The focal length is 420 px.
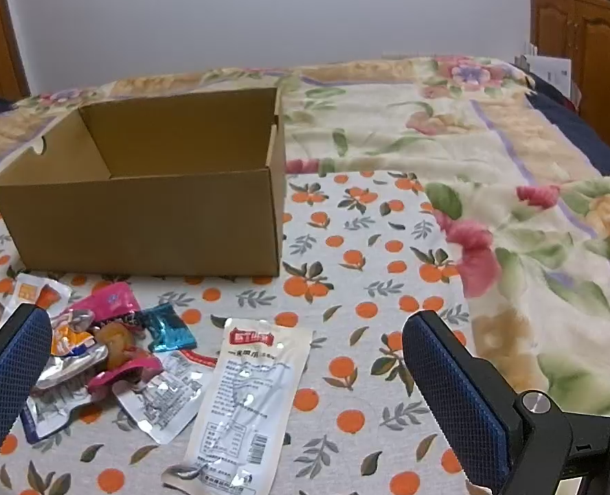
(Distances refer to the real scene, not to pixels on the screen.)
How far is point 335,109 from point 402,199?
15.79 inches

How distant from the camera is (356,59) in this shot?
1764mm

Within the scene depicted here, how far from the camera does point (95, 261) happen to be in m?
0.413

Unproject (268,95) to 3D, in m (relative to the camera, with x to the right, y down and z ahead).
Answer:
(-0.045, -0.200, 0.534)

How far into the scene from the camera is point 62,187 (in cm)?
34.9

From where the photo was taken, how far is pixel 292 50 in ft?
5.704

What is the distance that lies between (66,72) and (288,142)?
168.1 cm

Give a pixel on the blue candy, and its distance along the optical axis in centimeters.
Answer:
(171, 326), 35.4 centimeters

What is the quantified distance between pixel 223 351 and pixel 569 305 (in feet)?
1.173

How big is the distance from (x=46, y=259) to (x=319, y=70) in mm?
818

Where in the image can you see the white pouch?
(238, 408)

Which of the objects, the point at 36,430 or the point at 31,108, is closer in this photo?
the point at 36,430

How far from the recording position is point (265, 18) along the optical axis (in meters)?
1.644

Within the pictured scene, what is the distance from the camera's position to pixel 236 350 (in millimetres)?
343

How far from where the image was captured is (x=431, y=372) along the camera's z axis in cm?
10.3

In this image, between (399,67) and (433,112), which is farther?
(399,67)

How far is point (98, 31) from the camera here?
1.628 m

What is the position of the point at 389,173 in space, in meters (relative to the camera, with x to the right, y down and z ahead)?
(0.120, -0.100, 0.575)

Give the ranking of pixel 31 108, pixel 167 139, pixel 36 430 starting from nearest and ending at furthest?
1. pixel 36 430
2. pixel 167 139
3. pixel 31 108
